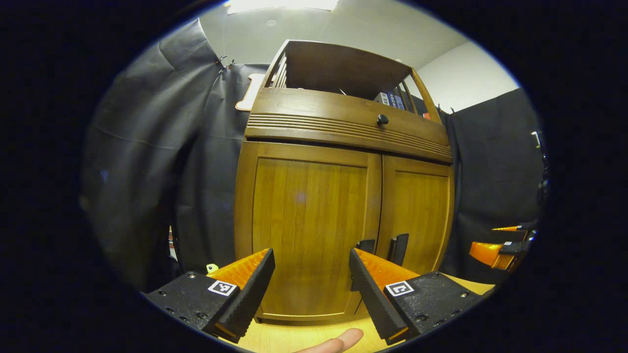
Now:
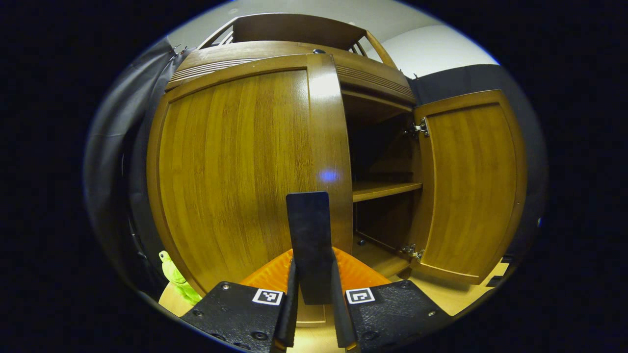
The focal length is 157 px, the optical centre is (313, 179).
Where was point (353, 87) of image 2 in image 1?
[406, 155]
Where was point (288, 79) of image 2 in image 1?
[366, 161]
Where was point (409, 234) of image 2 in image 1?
hidden
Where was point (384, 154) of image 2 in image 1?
hidden
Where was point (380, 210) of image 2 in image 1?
hidden
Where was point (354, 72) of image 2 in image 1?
[408, 139]
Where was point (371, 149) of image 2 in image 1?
hidden
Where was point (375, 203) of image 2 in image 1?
hidden
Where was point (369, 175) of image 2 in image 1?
hidden
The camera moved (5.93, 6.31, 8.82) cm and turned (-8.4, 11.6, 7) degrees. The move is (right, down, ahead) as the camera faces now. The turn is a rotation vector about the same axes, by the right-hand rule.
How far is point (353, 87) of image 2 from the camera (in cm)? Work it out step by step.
Same point in image 1: (406, 155)
Lens distortion: too large to triangulate
Depth ~ 23.6 cm
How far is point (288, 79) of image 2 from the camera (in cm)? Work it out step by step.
Same point in image 1: (366, 161)
Lens distortion: too large to triangulate
Depth ~ 15.0 cm
